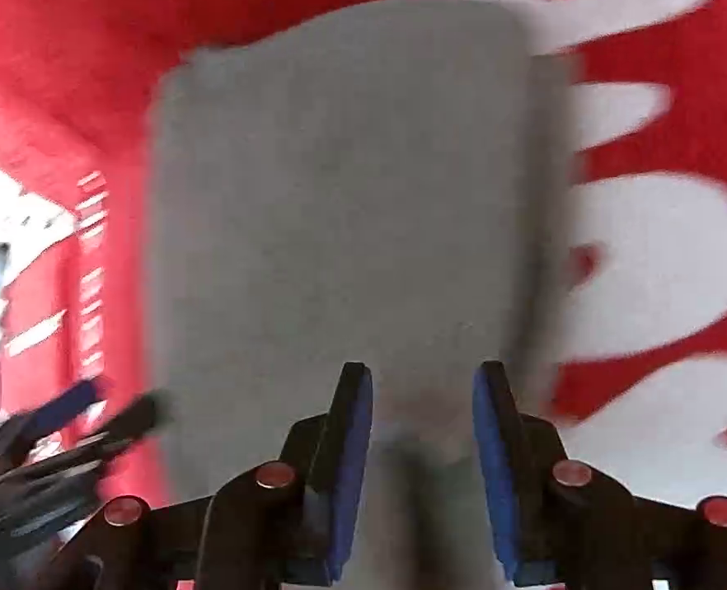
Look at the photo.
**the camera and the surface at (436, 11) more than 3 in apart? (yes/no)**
Yes

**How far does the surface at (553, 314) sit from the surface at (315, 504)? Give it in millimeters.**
126 mm

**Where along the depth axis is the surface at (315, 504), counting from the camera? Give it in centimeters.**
8.2 cm

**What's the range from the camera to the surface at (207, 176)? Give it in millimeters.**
276 mm

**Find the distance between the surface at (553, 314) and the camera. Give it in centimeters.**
17.6 cm

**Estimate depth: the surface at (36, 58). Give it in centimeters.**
28.7 cm

